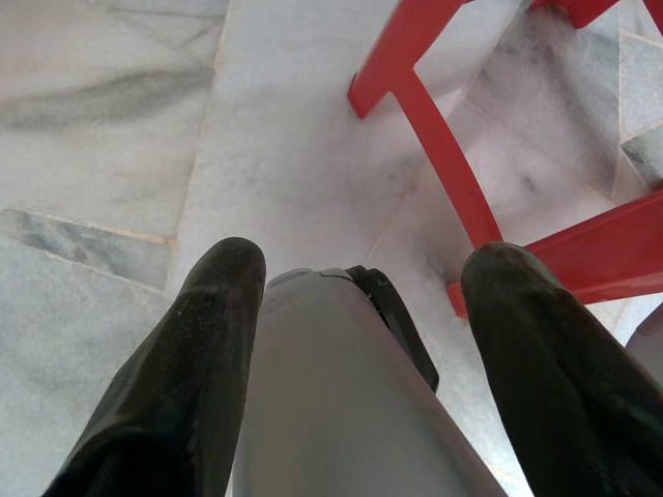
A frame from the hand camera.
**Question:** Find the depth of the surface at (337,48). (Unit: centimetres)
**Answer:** It's roughly 53.4 centimetres from the lens.

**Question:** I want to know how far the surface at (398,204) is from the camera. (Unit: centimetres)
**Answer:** The depth is 51.2 centimetres.

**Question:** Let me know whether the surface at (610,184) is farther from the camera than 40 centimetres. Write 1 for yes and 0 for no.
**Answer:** 1

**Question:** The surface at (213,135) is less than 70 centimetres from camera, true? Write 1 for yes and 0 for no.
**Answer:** 1

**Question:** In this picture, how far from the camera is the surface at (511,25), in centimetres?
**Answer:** About 56.1 centimetres.

